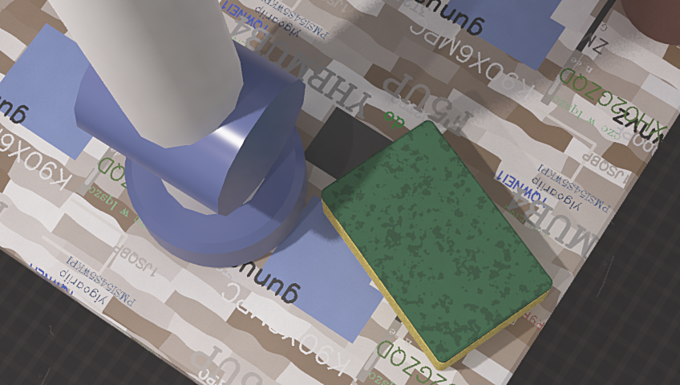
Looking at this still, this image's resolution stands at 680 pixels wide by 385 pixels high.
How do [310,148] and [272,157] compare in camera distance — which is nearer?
[272,157]

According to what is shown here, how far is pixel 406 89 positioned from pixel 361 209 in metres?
0.079

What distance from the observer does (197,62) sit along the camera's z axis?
455 mm

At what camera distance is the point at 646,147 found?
0.661m

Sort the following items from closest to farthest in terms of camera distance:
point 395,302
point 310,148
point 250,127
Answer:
1. point 250,127
2. point 395,302
3. point 310,148

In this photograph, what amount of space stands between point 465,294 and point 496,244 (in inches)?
1.08

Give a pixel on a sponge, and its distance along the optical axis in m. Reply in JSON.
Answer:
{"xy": [435, 245], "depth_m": 0.618}

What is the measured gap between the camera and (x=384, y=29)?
0.682 m

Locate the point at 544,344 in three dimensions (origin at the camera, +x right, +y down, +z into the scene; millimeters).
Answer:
(191, 142, 1279)

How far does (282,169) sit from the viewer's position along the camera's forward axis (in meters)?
0.626

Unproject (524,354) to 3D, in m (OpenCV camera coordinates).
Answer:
(0.085, 0.075, 0.636)

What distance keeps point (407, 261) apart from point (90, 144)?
0.170 meters

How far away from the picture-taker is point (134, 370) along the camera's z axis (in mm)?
1282

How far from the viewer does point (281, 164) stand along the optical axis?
0.627 metres

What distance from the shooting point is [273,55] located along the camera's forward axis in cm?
67.9

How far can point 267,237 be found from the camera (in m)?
0.623

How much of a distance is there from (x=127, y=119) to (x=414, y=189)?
0.504 feet

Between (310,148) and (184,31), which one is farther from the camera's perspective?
(310,148)
